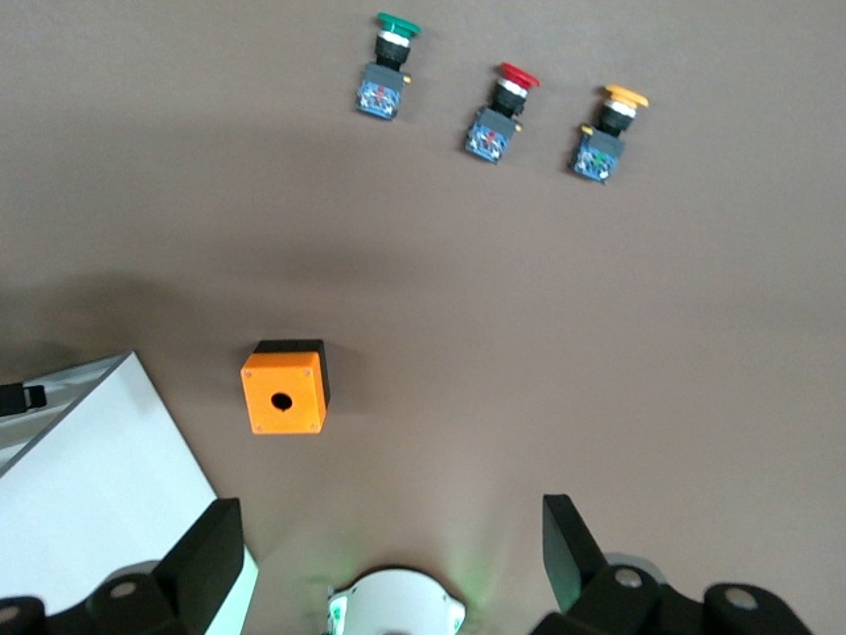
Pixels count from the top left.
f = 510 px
How far is the green button near (387, 62) beyond where the jaws currently end, along the gripper axis in m? Just the number.
0.292
to point at the green button near (387, 62) how must the gripper move in left right and up down
Answer in m. Just the number. Count right and down as positive.
-0.018, -0.242
